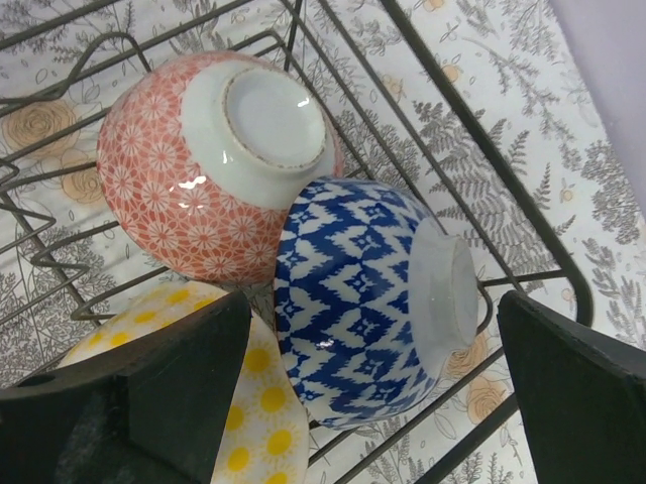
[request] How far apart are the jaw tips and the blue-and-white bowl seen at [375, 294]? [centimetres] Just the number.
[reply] 0.3
